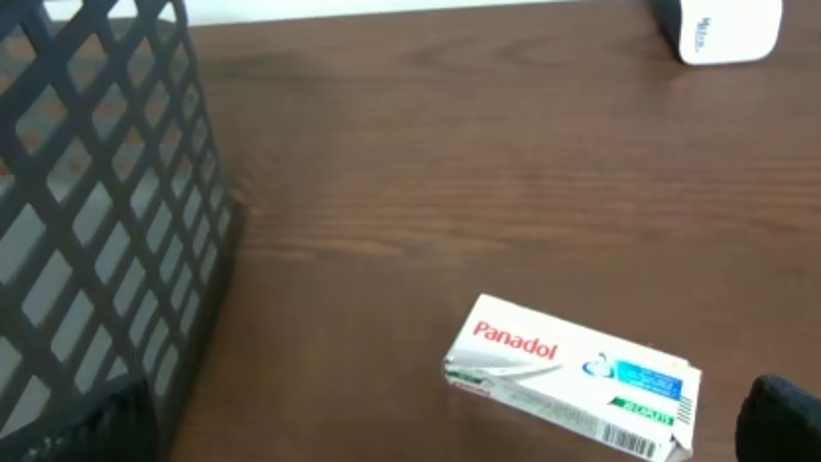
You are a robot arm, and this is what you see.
check: width of the Panadol box at column 573, row 376 < 100 millimetres? Write 1 for yes and 0 for no. 1
The Panadol box at column 573, row 376 — real length? 127 millimetres
